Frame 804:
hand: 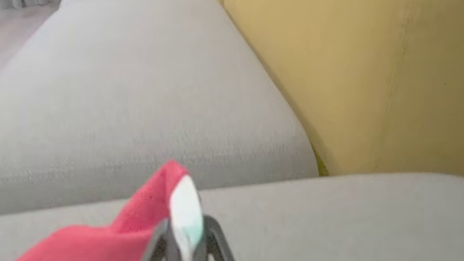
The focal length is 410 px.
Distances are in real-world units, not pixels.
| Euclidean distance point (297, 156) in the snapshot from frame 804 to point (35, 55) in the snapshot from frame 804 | 588 mm. |
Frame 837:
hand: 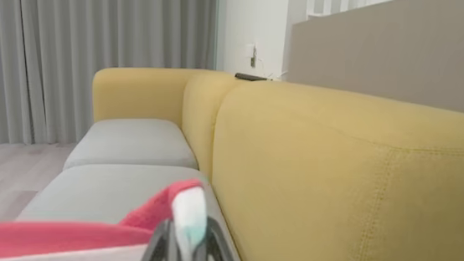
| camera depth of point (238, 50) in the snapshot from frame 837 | 2669 mm. |
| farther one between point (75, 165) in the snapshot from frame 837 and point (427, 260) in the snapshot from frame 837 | Point (75, 165) in the snapshot from frame 837. |
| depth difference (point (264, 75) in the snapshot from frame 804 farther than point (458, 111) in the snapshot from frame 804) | 239 mm. |
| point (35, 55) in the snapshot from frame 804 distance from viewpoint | 834 mm. |
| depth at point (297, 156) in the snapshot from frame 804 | 566 mm. |
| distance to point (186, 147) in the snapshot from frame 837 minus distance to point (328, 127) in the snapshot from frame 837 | 1250 mm. |
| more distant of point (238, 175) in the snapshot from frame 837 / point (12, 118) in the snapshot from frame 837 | Point (12, 118) in the snapshot from frame 837. |
